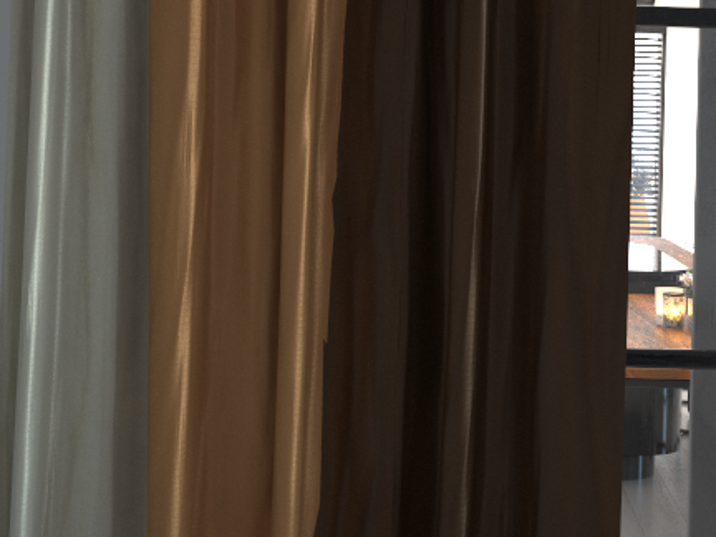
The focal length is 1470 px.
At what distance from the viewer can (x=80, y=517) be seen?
198 cm

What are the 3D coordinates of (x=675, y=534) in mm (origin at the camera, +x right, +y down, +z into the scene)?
(476, 397, 2226)

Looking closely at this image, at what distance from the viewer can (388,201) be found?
188cm

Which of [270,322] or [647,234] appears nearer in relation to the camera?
[270,322]

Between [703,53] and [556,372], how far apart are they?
62cm

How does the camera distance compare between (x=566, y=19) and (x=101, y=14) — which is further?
(x=101, y=14)

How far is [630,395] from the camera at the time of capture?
87.0 inches

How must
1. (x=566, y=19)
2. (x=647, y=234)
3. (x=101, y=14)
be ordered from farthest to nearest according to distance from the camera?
(x=647, y=234)
(x=101, y=14)
(x=566, y=19)

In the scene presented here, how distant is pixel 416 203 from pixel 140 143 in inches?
14.9

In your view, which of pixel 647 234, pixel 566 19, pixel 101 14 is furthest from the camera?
pixel 647 234

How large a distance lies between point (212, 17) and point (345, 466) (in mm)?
604

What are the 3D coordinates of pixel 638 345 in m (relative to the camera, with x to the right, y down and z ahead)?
(0.42, 0.12, 2.20)

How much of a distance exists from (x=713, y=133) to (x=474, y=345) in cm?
58

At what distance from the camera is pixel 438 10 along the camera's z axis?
6.21 ft

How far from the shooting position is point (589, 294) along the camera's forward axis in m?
1.81

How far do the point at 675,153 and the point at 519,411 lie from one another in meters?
0.53

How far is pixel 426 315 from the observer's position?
6.28 feet

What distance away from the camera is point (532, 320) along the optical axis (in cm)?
185

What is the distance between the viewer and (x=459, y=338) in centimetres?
184

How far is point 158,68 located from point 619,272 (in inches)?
25.0

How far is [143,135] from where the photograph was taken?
6.44 ft

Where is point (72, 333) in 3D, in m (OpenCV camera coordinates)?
(-0.37, 0.08, 1.97)

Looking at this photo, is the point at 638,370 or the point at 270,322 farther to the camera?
the point at 638,370
